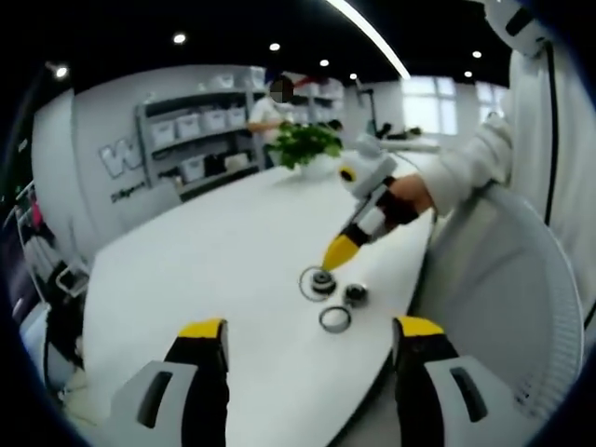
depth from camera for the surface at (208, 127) Roughly 1843 millimetres from the viewpoint.
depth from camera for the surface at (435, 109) Roughly 3332 millimetres from the viewpoint.
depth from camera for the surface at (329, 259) Roughly 233 millimetres from the viewpoint.
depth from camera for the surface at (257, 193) Roughly 915 millimetres from the viewpoint.
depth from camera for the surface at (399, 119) Roughly 4024 millimetres from the viewpoint.
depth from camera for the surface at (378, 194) Roughly 237 millimetres from the viewpoint.
